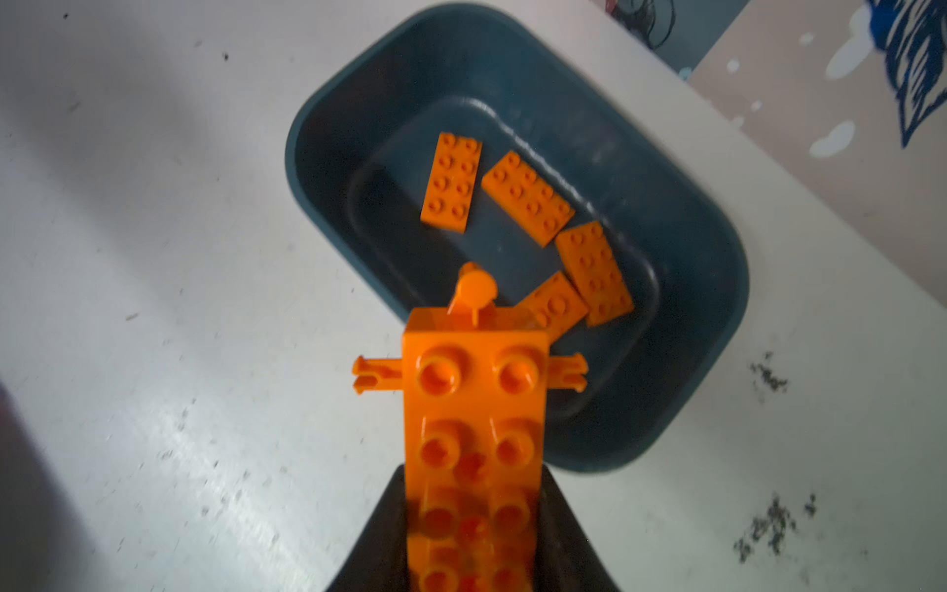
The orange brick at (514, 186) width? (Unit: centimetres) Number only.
3.5
